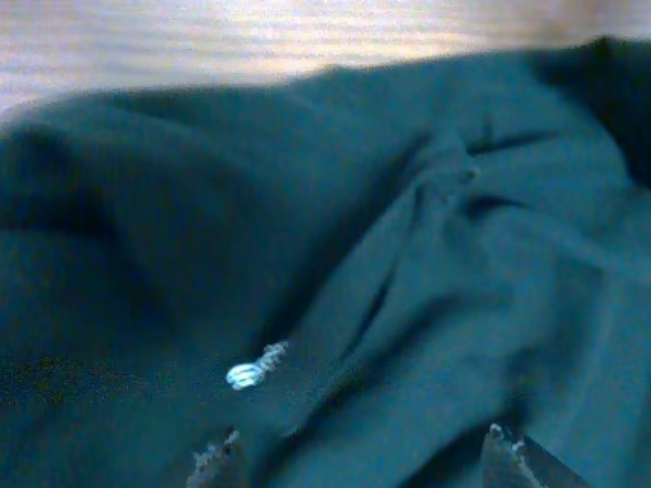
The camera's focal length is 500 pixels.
Q1. Which way should I jog the tool to line it up with the navy garment at (525, 231), left or right?
A: left
B: right
A1. B

Q2. How far ahead of the fingertips is the navy garment at (525, 231), measured along the gripper's pointing direction?
A: 5 centimeters
B: 18 centimeters
C: 7 centimeters
D: 11 centimeters
A2. B

